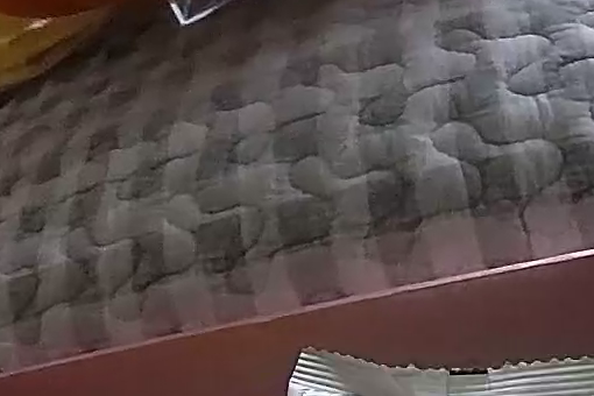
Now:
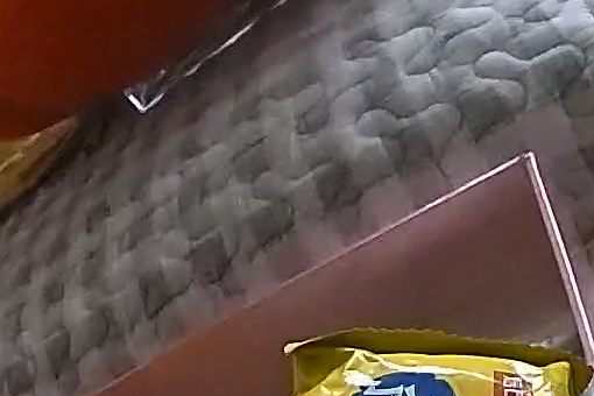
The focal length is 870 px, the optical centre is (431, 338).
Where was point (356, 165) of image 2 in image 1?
[422, 185]
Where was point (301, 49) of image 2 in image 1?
[382, 14]
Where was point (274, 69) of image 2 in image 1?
[346, 29]
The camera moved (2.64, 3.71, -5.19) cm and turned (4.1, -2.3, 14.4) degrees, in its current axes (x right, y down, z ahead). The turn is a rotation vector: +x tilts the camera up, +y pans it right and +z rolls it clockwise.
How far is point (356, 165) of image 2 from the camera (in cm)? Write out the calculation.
Match in image 1: (422, 185)
Lens distortion: small
With the camera's turn undone = (422, 185) rotated by (-4.1, 2.3, -14.4) degrees = (427, 251)
Disparity in y = 251 - 165 = 86 px
Pixels from centre = 251 - 338 = -87 px
Depth = (focal length * move down - pixels from centre * move ahead) / disparity = (870 * 3.71 - (-87) * (-5.19)) / 86 = (3227.7 - 451.53) / 86 = 2776.17 / 86 = 32.3 cm
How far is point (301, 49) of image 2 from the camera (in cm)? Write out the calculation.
Match in image 1: (382, 14)
Lens distortion: too large to triangulate
Depth by eye: about 37.7 cm
